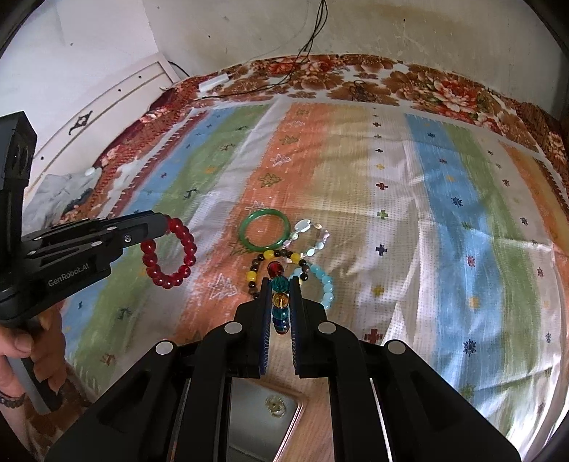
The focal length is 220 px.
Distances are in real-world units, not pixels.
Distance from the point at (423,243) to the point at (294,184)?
Straight line: 22.2 cm.
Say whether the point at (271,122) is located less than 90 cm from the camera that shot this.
Yes.
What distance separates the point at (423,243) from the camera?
Its depth is about 25.6 cm.
